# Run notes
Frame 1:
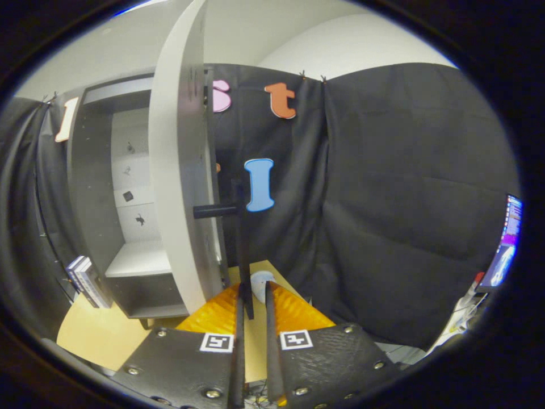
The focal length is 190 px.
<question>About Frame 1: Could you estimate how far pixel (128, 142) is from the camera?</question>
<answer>52.1 cm.</answer>
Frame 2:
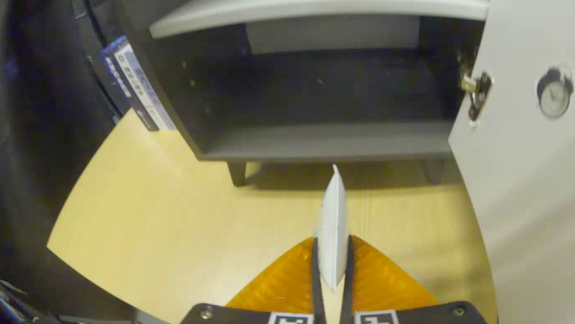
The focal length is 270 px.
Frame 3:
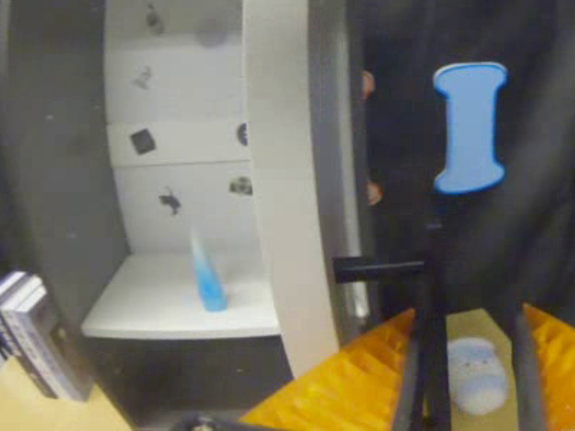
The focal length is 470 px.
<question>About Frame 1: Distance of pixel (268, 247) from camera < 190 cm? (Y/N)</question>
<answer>Y</answer>
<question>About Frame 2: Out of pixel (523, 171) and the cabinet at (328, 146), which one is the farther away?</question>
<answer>The cabinet at (328, 146) is deeper.</answer>
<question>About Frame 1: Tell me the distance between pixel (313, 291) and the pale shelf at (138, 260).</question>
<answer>roughly 103.2 cm</answer>
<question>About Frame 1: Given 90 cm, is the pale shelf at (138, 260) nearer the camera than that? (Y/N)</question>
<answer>Y</answer>
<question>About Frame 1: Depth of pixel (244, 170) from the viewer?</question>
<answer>About 81.8 cm from the camera.</answer>
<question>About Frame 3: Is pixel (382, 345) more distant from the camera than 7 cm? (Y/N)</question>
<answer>Y</answer>
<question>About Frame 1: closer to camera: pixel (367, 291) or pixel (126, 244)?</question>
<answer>Pixel (126, 244) is closer to the camera.</answer>
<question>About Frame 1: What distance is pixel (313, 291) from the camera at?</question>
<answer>106.6 cm or so.</answer>
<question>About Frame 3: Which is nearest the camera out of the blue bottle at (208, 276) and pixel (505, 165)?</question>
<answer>the blue bottle at (208, 276)</answer>
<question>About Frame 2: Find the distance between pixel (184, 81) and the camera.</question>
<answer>About 30.3 cm from the camera.</answer>
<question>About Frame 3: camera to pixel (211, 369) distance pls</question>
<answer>Depth: 74.0 cm.</answer>
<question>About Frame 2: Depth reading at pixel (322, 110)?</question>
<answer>Estimated at 37.2 cm.</answer>
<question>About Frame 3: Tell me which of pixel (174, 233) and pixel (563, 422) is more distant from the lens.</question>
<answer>Pixel (174, 233) is deeper.</answer>
